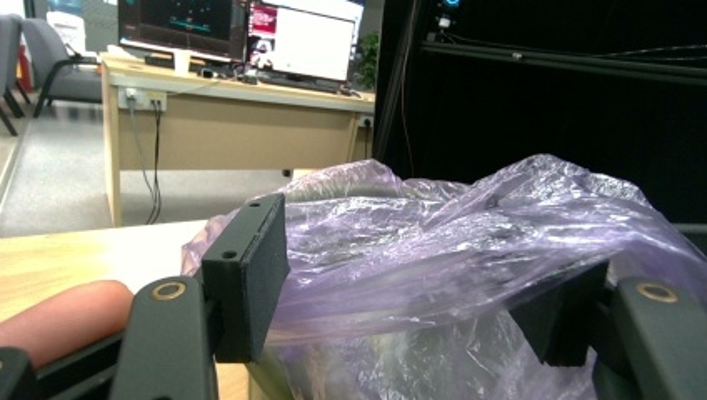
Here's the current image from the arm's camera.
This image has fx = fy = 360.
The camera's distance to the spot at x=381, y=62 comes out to 164cm.
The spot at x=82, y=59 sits 294cm from the camera.
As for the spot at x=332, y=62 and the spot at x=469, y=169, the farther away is the spot at x=332, y=62.
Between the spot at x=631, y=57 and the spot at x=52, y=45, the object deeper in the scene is the spot at x=52, y=45.
